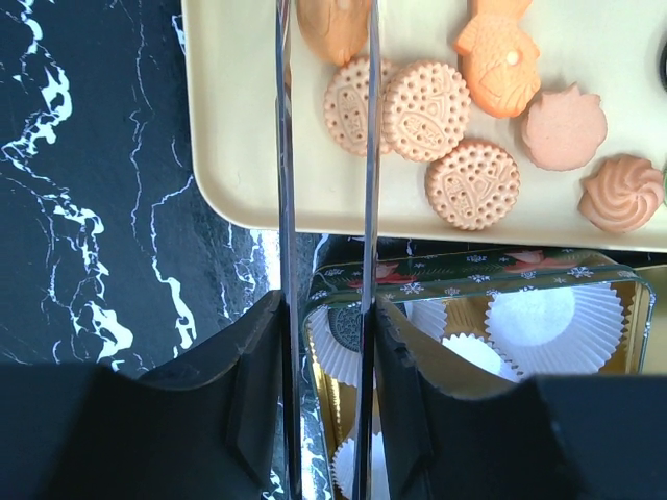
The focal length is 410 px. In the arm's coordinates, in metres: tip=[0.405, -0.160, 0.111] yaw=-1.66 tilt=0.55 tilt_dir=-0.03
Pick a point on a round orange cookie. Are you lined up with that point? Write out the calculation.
Round orange cookie: pixel (347, 105)
Spot straight below the gripper: (337, 235)
Gap right in the picture ~ 0.005 m
Gap up in the picture ~ 0.073 m
Picture right, in the arm's axes = (cos(yaw), sin(yaw)) = (cos(-1.66), sin(-1.66)) = (-0.089, -0.996)
Picture up, in the arm's axes = (-sin(yaw), cos(yaw)) = (0.996, -0.089)
Move = gap right * picture right + gap up * picture up = 0.005 * (-0.089, -0.996) + 0.073 * (0.996, -0.089) = (0.072, -0.011) m
New position = tip + move = (0.405, -0.160) + (0.072, -0.011) = (0.477, -0.171) m
Distance to move = sqrt(0.072**2 + (-0.011)**2) = 0.073 m
Lined up (within 0.02 m)? 0.073 >= 0.02, so no
